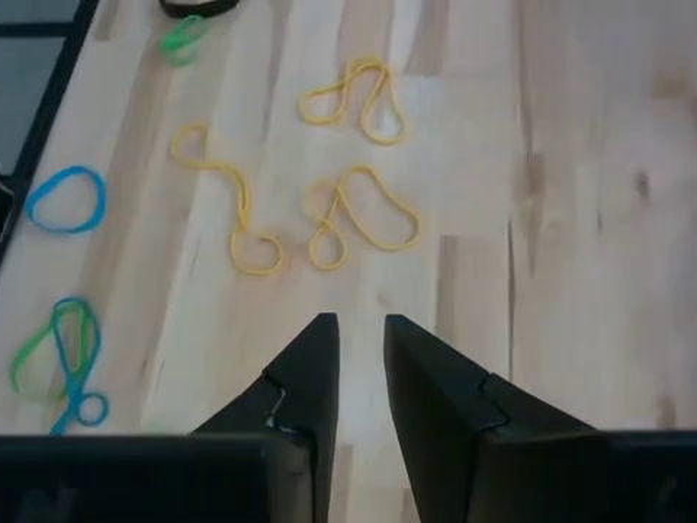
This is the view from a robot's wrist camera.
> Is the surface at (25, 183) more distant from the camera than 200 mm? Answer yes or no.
yes
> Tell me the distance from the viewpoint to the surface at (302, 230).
324 mm
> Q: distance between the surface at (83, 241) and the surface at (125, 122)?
105 mm
